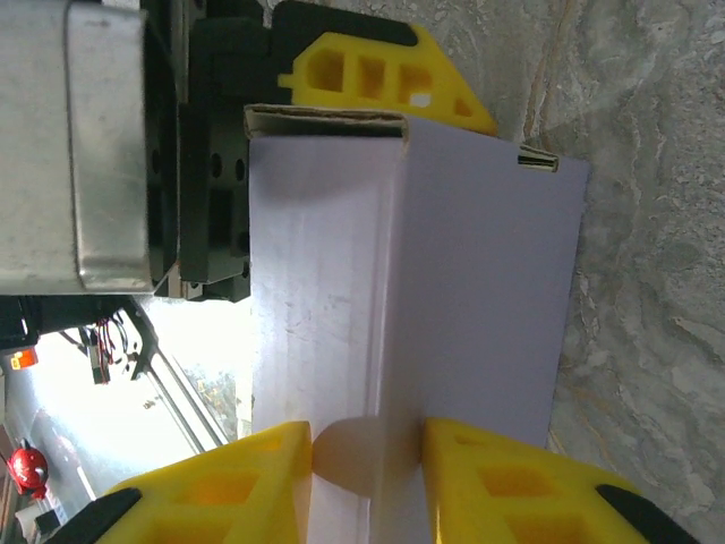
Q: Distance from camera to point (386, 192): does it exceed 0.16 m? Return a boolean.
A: False
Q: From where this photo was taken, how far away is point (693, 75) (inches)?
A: ~6.1 in.
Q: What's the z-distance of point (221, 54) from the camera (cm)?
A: ~11.4 cm.
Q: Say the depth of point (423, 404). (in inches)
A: ~3.8 in.
